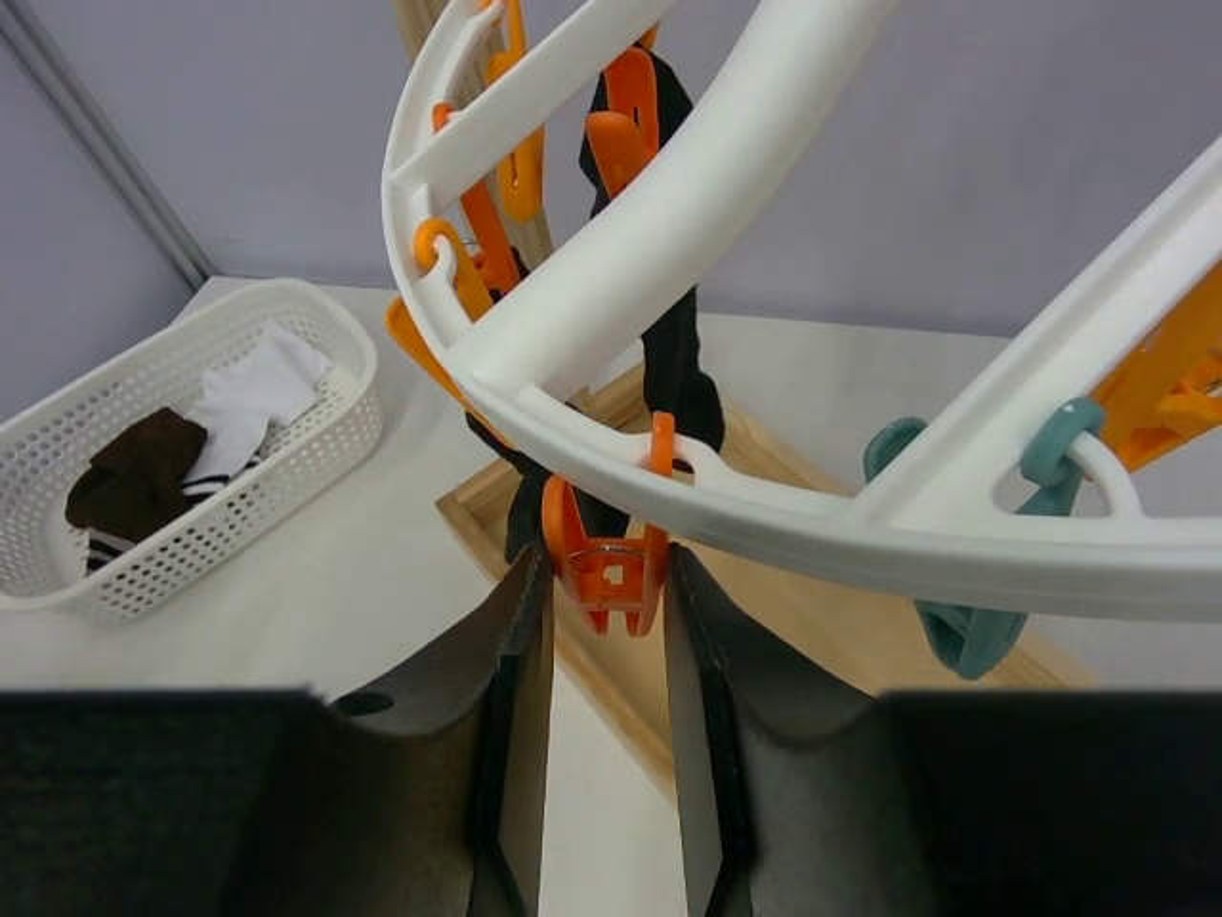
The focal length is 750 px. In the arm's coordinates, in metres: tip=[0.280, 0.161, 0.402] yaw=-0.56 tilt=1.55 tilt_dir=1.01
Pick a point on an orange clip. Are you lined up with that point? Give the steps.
Orange clip: pixel (608, 574)
Going straight down, the gripper lands at: (609, 564)
Offset right in the image ≈ 0.000 m
Offset up in the image ≈ -0.004 m
Image right, in the arm's axes = (cos(yaw), sin(yaw)) = (cos(-0.56), sin(-0.56)) = (0.847, -0.531)
Image up, in the arm's axes = (-sin(yaw), cos(yaw)) = (0.531, 0.847)
Move = offset right * image right + offset up * image up = 0.000 * (0.847, -0.531) + (-0.004) * (0.531, 0.847) = (-0.002, -0.003) m
Target = tip + move = (0.280, 0.161) + (-0.002, -0.003) = (0.278, 0.158) m
Length of the move = sqrt((-0.002)^2 + (-0.003)^2) = 0.004 m
Lined up (within 0.02 m)? 0.004 < 0.02, so yes
